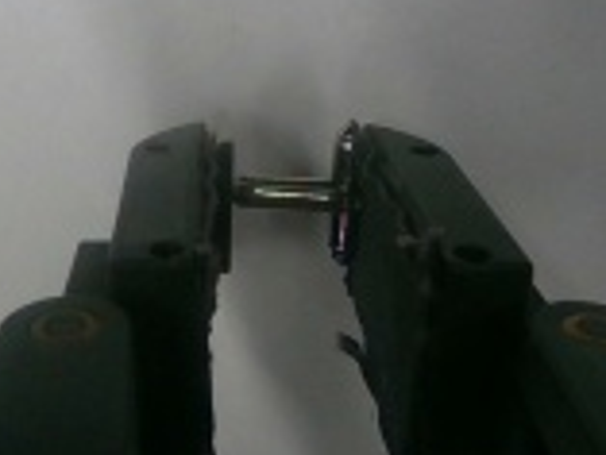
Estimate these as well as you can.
> Farther one, the small metal pin seen at (279, 198) or point (414, 248)? Format: JSON
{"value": "small metal pin seen at (279, 198)"}
> What's the camera's distance to point (546, 352)? [cm] Format: JSON
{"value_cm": 7.2}
> How far is point (337, 329) from me, looking through this camera? [cm] Format: JSON
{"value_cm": 12.8}
> Is point (449, 125) nearer to the camera than point (384, 217), or the other way round? Format: JSON
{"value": "point (384, 217)"}
